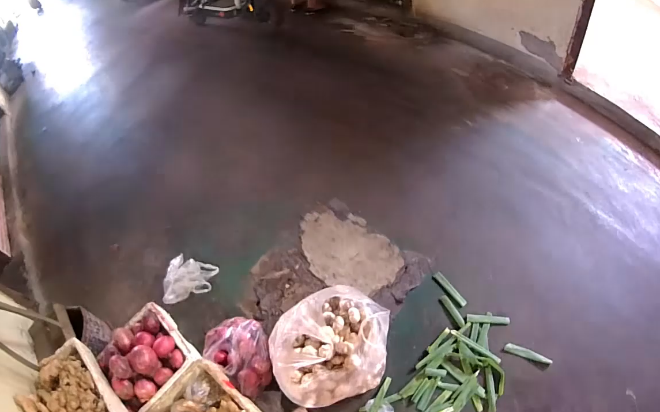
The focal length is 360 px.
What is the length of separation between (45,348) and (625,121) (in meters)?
3.23

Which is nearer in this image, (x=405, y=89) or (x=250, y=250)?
(x=250, y=250)

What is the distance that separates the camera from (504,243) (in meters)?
1.39

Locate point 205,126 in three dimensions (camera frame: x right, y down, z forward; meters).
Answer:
(-0.729, -0.477, 1.959)

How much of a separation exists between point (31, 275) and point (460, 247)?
7.580 feet

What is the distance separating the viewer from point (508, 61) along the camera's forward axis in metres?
1.85

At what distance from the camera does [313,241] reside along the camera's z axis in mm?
1514

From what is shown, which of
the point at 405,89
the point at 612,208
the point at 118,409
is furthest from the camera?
the point at 405,89

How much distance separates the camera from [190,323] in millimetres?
1340

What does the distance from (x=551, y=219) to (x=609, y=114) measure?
37.01 inches

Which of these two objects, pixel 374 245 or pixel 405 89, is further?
pixel 405 89

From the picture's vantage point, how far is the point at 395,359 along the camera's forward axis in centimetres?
118.0

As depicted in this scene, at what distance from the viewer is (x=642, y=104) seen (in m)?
1.52

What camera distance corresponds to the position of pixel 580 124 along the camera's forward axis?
1632mm

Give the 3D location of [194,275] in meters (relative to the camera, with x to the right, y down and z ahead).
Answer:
(-0.595, 0.302, 1.452)

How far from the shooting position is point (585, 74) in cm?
163.2

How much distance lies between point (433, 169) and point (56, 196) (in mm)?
2287

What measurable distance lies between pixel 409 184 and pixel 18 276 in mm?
2262

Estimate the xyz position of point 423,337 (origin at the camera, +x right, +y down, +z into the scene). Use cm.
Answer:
(34.9, 48.6, 122.6)

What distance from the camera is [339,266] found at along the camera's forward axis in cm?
143.2

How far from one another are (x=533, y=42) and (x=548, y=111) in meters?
0.45

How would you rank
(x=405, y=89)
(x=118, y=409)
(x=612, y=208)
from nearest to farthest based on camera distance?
1. (x=118, y=409)
2. (x=612, y=208)
3. (x=405, y=89)
